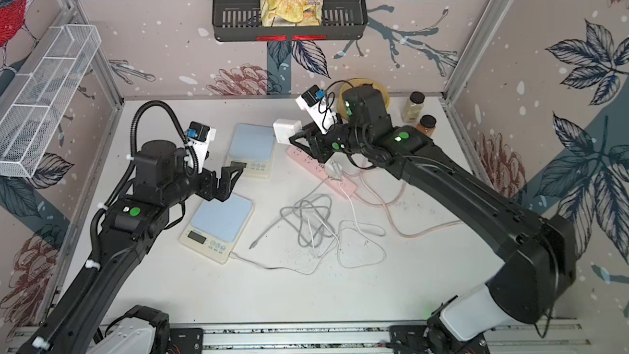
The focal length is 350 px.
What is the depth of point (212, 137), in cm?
67.8
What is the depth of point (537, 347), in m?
0.752
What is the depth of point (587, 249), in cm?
75.6
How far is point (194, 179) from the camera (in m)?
0.657
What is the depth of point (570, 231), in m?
0.438
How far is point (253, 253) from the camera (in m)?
0.887
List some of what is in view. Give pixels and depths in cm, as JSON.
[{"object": "white USB cable", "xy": [315, 271], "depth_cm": 85.3}]
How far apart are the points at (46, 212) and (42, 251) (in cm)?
9.7
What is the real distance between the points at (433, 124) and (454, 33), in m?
0.326
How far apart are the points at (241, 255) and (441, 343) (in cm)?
45.6
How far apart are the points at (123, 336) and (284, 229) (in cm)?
45.6
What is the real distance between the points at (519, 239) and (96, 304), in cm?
53.8
